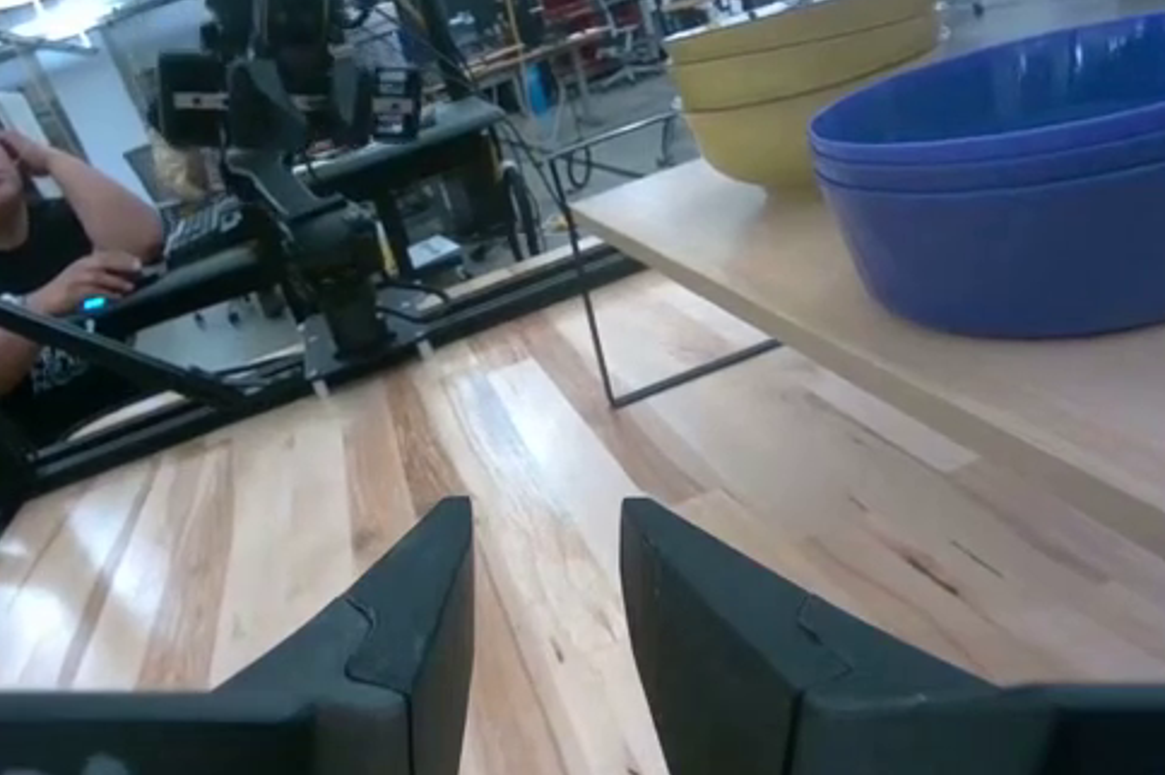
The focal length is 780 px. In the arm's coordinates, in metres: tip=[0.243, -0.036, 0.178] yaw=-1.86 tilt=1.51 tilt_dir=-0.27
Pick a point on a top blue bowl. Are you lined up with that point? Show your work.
Top blue bowl: at (1103, 83)
Spot straight below the gripper: below the picture
Offset right in the picture ~ 0.193 m
Offset up in the picture ~ 0.168 m
Picture right, in the arm's axes = (cos(yaw), sin(yaw)) = (cos(-1.86), sin(-1.86)) = (-0.285, -0.958)
Picture up, in the arm's axes = (-sin(yaw), cos(yaw)) = (0.958, -0.285)
Move = offset right * picture right + offset up * picture up = 0.193 * (-0.285, -0.958) + 0.168 * (0.958, -0.285) = (0.106, -0.233) m
Goal = tip + move = (0.243, -0.036) + (0.106, -0.233) = (0.349, -0.269) m
Distance to move = sqrt(0.106**2 + (-0.233)**2) = 0.256 m
Lined up (within 0.02 m)? 0.256 >= 0.02, so no
